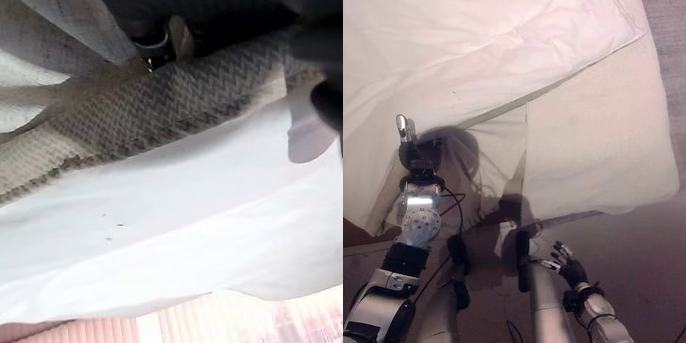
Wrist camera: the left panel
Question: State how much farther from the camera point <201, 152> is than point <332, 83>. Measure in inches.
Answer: The gap is 3.4 inches.

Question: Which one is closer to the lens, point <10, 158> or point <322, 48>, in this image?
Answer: Point <322, 48> is nearer.

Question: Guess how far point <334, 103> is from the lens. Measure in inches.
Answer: Around 2.5 inches.

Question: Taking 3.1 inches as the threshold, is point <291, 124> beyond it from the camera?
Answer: Yes.

